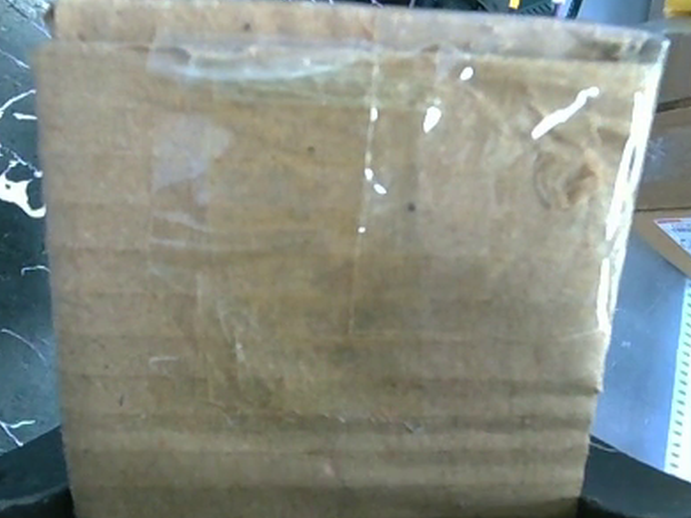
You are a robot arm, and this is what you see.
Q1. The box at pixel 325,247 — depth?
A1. 2.4 in

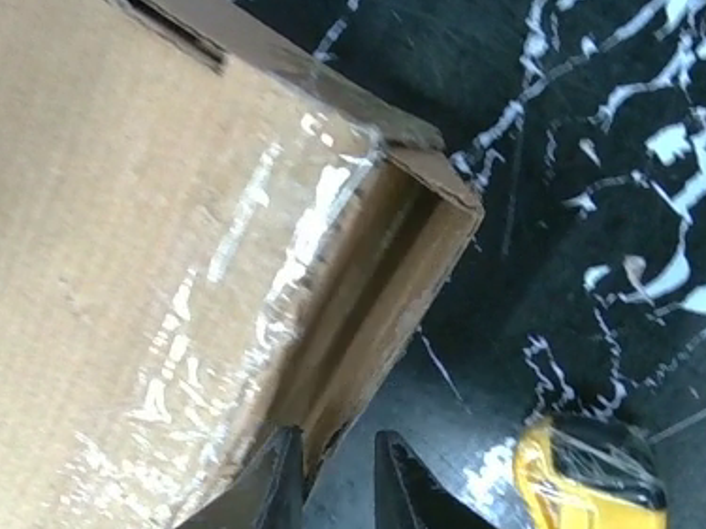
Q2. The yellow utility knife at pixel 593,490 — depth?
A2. 6.1 in

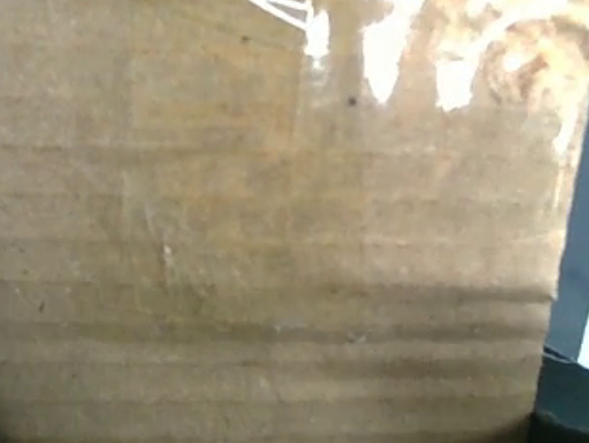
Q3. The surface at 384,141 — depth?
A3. 2.3 in

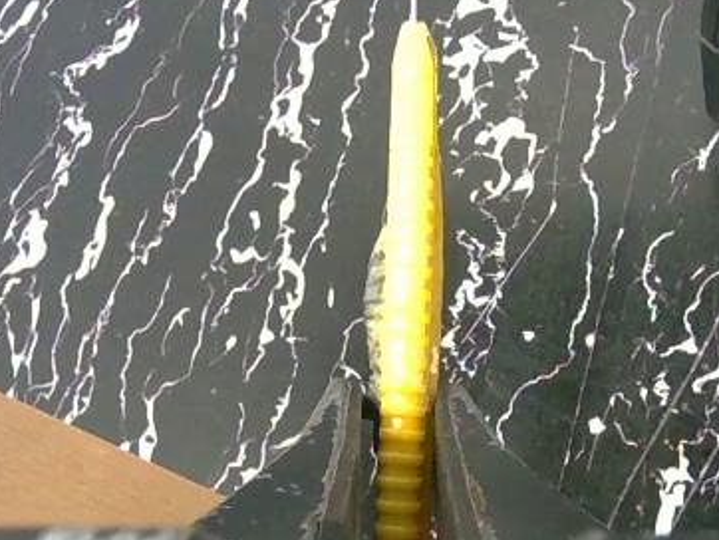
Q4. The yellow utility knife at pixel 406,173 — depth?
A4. 5.5 in

